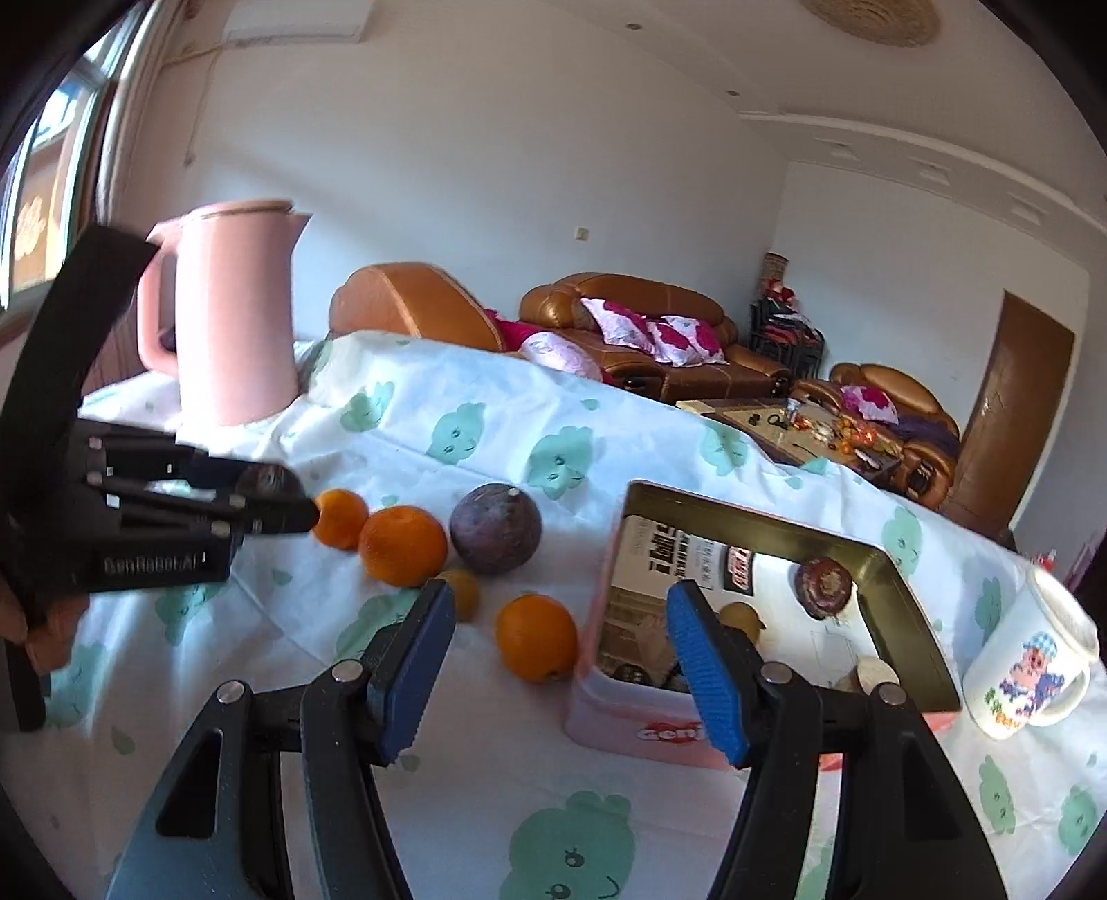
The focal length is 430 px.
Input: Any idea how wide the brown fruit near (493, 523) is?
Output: 1.9 in
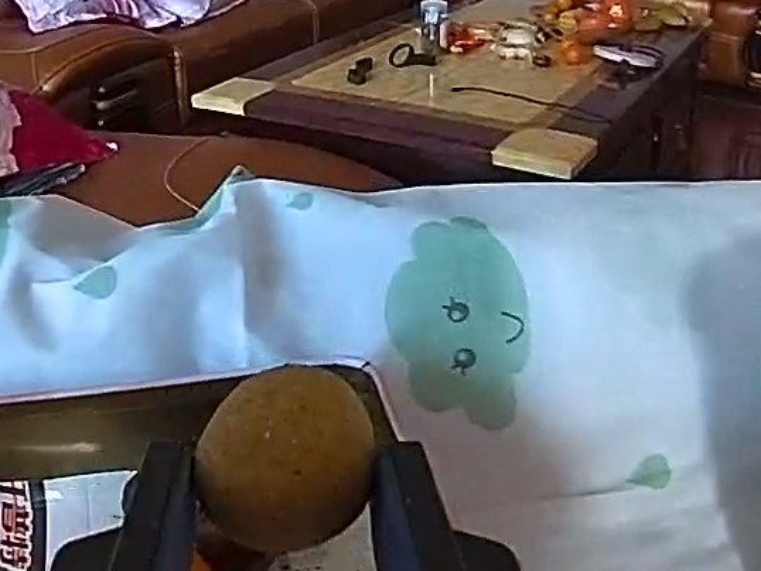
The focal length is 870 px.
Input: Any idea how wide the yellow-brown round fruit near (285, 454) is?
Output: 0.9 in
